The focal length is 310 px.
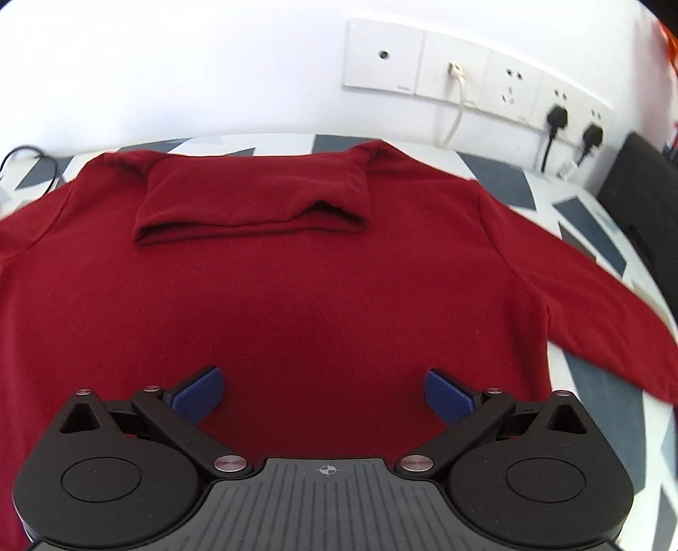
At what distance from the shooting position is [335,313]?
6.91 inches

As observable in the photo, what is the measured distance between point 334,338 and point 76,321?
163 millimetres

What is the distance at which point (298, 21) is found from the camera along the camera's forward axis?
0.833ft

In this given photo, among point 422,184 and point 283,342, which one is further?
point 422,184

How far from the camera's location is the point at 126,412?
7.7 cm

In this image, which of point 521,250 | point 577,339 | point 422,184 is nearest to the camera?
point 577,339

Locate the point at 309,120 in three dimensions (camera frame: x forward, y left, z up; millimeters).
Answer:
(350, 18, 211)

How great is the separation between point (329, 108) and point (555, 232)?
0.972 feet

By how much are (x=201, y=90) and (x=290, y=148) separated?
0.144 meters

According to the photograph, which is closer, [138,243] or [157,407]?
[157,407]

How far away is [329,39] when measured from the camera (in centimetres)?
27.1

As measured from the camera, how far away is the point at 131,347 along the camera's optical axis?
0.152 metres

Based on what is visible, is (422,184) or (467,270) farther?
(422,184)

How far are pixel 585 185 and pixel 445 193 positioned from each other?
381mm

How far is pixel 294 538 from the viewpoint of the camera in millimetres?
38

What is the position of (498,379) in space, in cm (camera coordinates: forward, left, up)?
(15.6, -9.9, -5.0)

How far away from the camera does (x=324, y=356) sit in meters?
0.160

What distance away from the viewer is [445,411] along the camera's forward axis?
10.5cm

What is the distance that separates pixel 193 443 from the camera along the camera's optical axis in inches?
2.48

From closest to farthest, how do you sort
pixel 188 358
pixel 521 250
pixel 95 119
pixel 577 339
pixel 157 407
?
1. pixel 157 407
2. pixel 188 358
3. pixel 577 339
4. pixel 521 250
5. pixel 95 119

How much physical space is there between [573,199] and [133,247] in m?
0.518

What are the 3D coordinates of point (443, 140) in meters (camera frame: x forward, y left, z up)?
(0.362, -0.157, 0.199)
